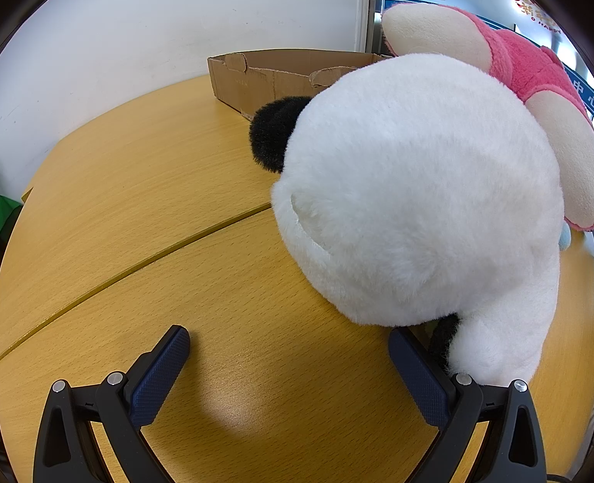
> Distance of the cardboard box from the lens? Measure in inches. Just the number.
8.1
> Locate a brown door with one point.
Not in view
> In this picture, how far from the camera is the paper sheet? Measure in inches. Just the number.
No paper sheet in view
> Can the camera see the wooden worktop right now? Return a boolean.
True
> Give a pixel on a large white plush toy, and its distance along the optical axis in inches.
(416, 193), 2.2 inches
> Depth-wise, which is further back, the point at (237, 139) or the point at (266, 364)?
point at (237, 139)
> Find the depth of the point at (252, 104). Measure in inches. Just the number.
9.3
